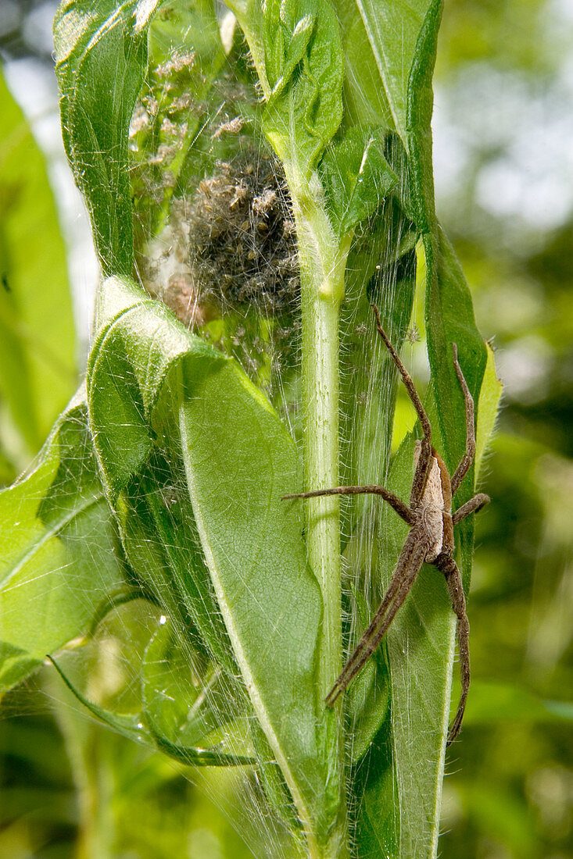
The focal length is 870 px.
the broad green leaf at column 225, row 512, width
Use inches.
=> Roughly 0.6 in.
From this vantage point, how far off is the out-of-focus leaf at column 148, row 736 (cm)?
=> Around 8.0 cm.
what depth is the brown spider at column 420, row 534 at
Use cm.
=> It's roughly 8.4 cm from the lens.
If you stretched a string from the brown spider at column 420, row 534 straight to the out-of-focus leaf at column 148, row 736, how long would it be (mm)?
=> Somewhere around 31 mm.
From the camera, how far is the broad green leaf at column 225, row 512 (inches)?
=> It's 3.0 in away.
